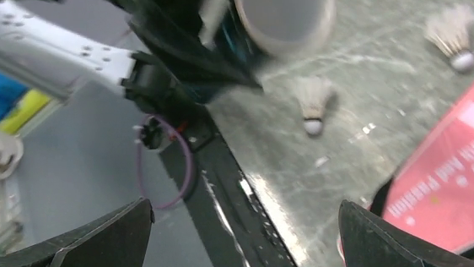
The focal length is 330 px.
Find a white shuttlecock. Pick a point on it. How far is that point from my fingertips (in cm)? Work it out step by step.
Where the fingertips would meet: at (243, 207), depth ≈ 14.9 cm
White shuttlecock: at (448, 28), depth ≈ 46.1 cm
Ahead = object depth - fingertip depth = 46.1 - 14.9 = 31.2 cm
Right of the fingertips ≈ 27.7 cm
Down from the fingertips ≈ -21.2 cm
Distance = √(ahead² + right² + down²) = √(31.2² + 27.7² + (-21.2)²) = 46.8 cm
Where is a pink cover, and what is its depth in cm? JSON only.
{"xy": [454, 193], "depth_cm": 40.0}
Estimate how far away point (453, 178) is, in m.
0.41
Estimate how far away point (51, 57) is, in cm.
48.9
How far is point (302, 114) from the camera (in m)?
0.55
